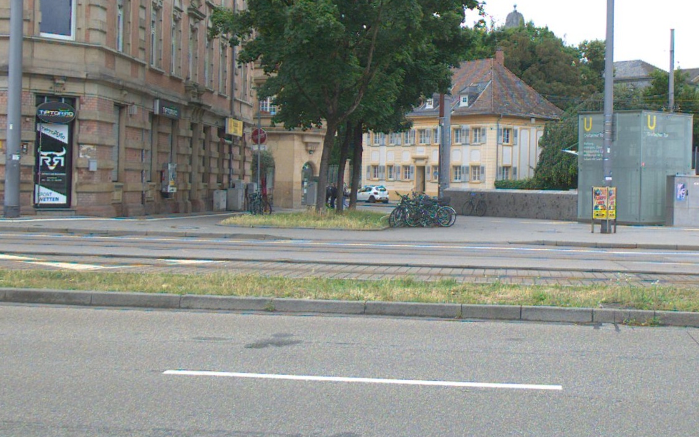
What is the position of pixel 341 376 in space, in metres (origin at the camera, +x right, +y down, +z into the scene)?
(-0.05, 1.10, 7.46)

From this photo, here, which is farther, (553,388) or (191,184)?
(191,184)

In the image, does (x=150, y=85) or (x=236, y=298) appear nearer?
(x=236, y=298)

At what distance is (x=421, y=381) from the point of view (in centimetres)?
736

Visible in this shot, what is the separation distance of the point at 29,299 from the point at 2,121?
19.3 meters

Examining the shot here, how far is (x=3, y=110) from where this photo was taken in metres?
29.2

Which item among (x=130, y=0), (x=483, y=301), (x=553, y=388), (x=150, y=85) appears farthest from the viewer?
(x=150, y=85)

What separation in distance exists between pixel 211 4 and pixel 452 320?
118 ft

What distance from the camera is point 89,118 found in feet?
99.9

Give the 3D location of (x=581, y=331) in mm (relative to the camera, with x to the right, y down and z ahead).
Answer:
(2176, 1017, 9355)

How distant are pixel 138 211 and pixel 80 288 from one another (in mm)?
22884

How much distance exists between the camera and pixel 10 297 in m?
11.4

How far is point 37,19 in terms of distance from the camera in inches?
1156

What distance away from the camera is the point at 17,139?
92.9 ft

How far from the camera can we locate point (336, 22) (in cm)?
2784

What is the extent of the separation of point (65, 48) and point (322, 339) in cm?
2306

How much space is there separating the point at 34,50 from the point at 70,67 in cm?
112

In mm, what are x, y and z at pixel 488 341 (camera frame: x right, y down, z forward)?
(1217, 1033, 8830)

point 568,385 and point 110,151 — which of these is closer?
point 568,385

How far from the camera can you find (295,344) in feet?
29.0

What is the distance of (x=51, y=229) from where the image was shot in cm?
2623

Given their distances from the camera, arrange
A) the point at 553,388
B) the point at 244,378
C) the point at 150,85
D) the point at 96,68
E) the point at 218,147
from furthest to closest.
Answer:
the point at 218,147 → the point at 150,85 → the point at 96,68 → the point at 244,378 → the point at 553,388

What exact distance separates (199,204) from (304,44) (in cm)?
1464
